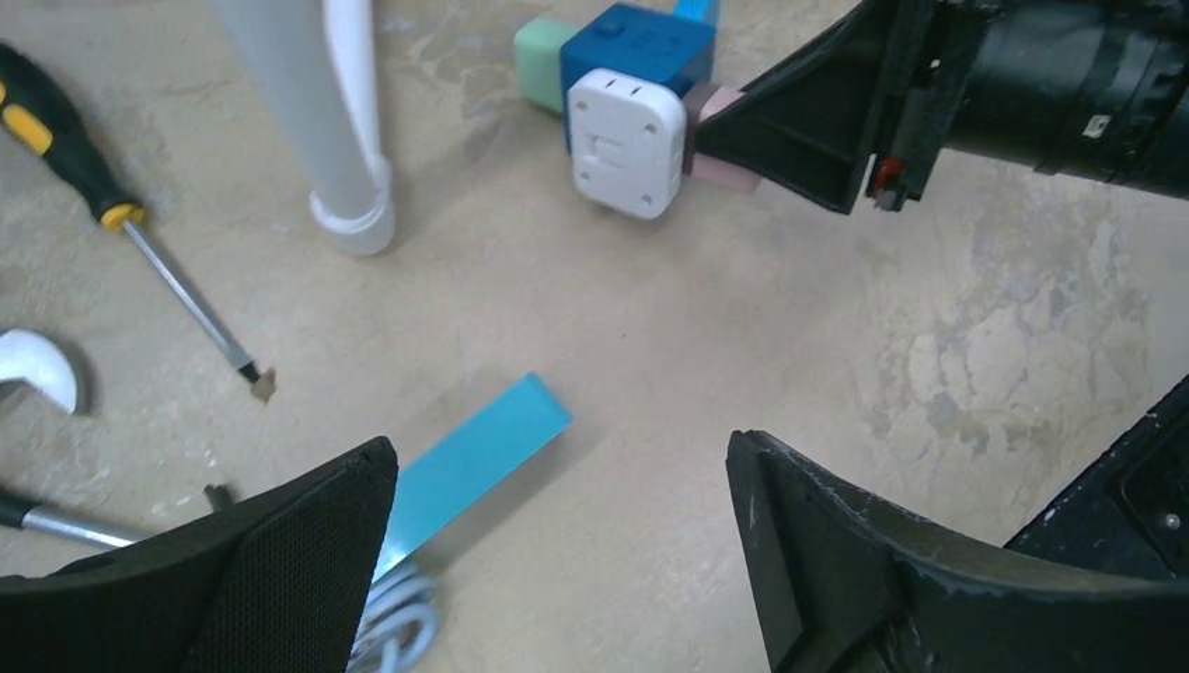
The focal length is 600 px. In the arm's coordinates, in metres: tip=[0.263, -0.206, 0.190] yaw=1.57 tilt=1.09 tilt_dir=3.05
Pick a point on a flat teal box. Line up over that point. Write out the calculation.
Flat teal box: pixel (469, 454)
Spot straight below the gripper: (532, 462)
Error right in the picture ≈ -0.028 m
Error up in the picture ≈ 0.003 m
Picture right, in the arm's axes = (cos(yaw), sin(yaw)) = (cos(1.57), sin(1.57)) = (0.001, 1.000)
Picture up, in the arm's axes = (-sin(yaw), cos(yaw)) = (-1.000, 0.001)
Move = error right · picture right + error up · picture up = -0.028 · (0.001, 1.000) + 0.003 · (-1.000, 0.001) = (-0.003, -0.028) m
Goal = tip + move = (0.263, -0.206) + (-0.003, -0.028) = (0.260, -0.234) m
Length of the move = √((-0.003)² + (-0.028)²) = 0.028 m
Already lined up (within 0.02 m)? 0.028 ≥ 0.02, so no
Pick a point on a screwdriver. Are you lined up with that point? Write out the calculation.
Screwdriver: pixel (119, 213)
Spot straight below the gripper: (532, 462)
Error right in the picture ≈ -0.199 m
Error up in the picture ≈ 0.114 m
Picture right, in the arm's axes = (cos(yaw), sin(yaw)) = (cos(1.57), sin(1.57)) = (0.001, 1.000)
Picture up, in the arm's axes = (-sin(yaw), cos(yaw)) = (-1.000, 0.001)
Move = error right · picture right + error up · picture up = -0.199 · (0.001, 1.000) + 0.114 · (-1.000, 0.001) = (-0.114, -0.199) m
Goal = tip + move = (0.263, -0.206) + (-0.114, -0.199) = (0.149, -0.405) m
Length of the move = √((-0.114)² + (-0.199)²) = 0.229 m
Lined up (within 0.02 m)? 0.229 ≥ 0.02, so no
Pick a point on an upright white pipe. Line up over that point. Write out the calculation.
Upright white pipe: pixel (330, 114)
Spot straight below the gripper: (532, 462)
Error right in the picture ≈ -0.077 m
Error up in the picture ≈ 0.107 m
Picture right, in the arm's axes = (cos(yaw), sin(yaw)) = (cos(1.57), sin(1.57)) = (0.001, 1.000)
Picture up, in the arm's axes = (-sin(yaw), cos(yaw)) = (-1.000, 0.001)
Move = error right · picture right + error up · picture up = -0.077 · (0.001, 1.000) + 0.107 · (-1.000, 0.001) = (-0.107, -0.077) m
Goal = tip + move = (0.263, -0.206) + (-0.107, -0.077) = (0.156, -0.283) m
Length of the move = √((-0.107)² + (-0.077)²) = 0.132 m
Already lined up (within 0.02 m)? 0.132 ≥ 0.02, so no
